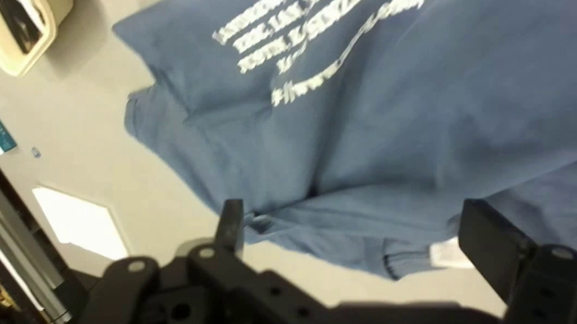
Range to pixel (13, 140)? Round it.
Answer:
In this image, the depth of pixel (13, 140) is roughly 65 centimetres.
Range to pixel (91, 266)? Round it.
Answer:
In this image, the depth of pixel (91, 266) is roughly 78 centimetres.
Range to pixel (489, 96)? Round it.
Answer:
In this image, the depth of pixel (489, 96) is roughly 23 centimetres.
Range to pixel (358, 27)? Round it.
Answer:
In this image, the depth of pixel (358, 27) is roughly 24 centimetres.
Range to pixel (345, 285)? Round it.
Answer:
In this image, the depth of pixel (345, 285) is roughly 43 centimetres.
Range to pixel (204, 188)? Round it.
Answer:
In this image, the depth of pixel (204, 188) is roughly 44 centimetres.
